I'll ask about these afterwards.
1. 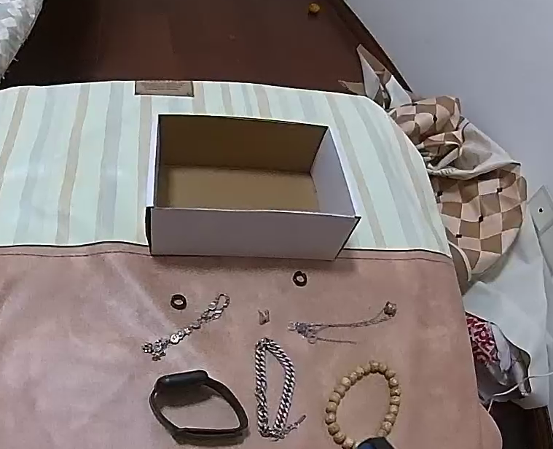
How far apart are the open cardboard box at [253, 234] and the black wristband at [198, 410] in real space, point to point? ~15.5 cm.
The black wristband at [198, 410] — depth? ~31.8 cm.
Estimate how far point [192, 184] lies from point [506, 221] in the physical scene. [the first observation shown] ~69.1 cm.
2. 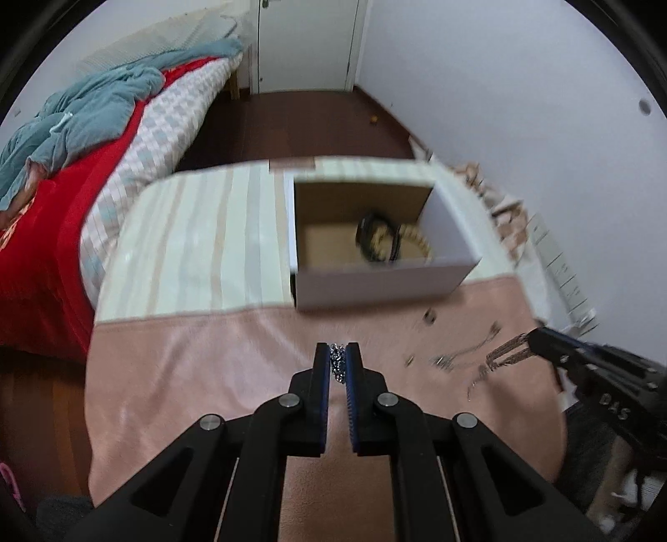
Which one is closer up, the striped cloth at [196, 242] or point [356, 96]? The striped cloth at [196, 242].
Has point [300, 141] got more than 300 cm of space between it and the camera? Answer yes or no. No.
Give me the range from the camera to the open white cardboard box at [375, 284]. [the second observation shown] ~22.4 cm.
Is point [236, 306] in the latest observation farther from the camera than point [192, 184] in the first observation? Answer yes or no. No.
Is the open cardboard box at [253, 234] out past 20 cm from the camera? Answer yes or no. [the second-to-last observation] Yes.
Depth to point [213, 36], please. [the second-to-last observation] ~148.6 cm.
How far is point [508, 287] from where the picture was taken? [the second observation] ~30.0 cm.
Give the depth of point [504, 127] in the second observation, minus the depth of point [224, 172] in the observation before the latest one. 20.3 cm.
